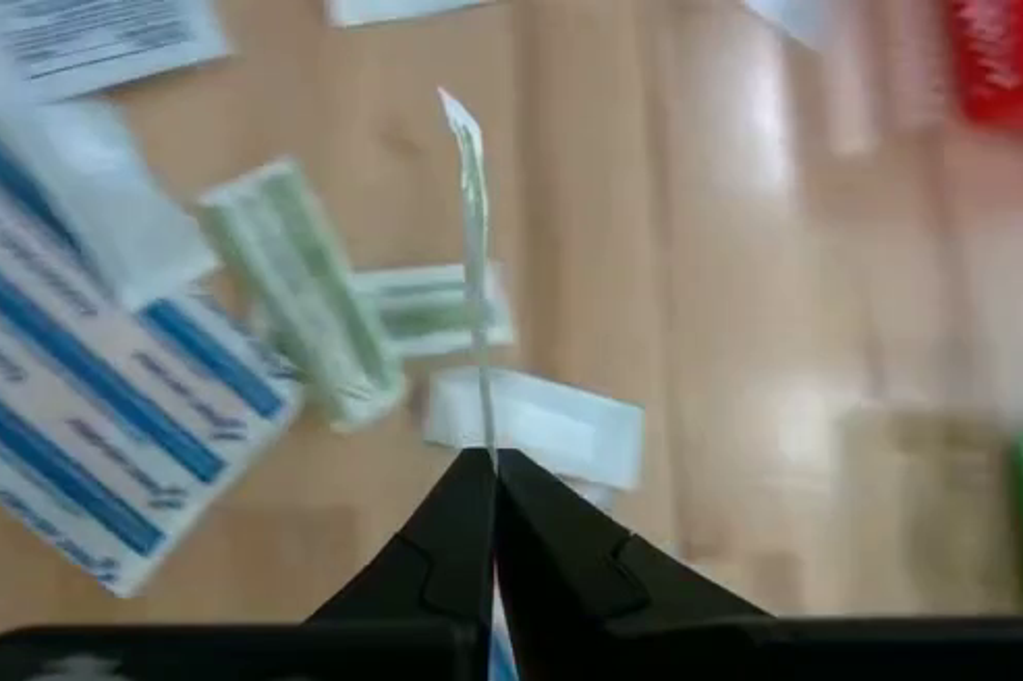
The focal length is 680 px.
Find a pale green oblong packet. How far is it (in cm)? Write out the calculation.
Location: (301, 291)
Edge pixels: (240, 176), (374, 418)
Size in pixels = √((374 − 240)² + (418 − 176)²) = 277 px
True size ≈ 6.1 cm
Depth = focal length × true size / size in pixels = 680 × 6.1 / 277 = 15.0 cm
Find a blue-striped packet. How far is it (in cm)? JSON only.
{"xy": [52, 395], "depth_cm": 13.1}
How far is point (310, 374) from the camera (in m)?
0.149
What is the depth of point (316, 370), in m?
0.150
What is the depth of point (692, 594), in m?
0.064
